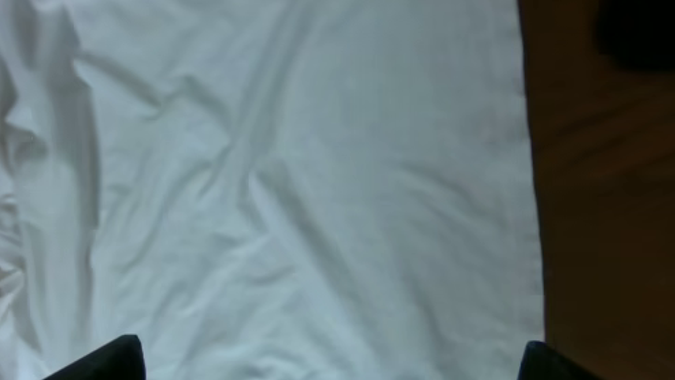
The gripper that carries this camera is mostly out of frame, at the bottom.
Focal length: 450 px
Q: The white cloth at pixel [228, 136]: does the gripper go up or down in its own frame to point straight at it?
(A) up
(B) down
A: (B)
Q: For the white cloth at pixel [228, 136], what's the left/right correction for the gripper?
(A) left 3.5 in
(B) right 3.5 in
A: (A)
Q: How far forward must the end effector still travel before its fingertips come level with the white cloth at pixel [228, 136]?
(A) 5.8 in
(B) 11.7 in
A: (B)
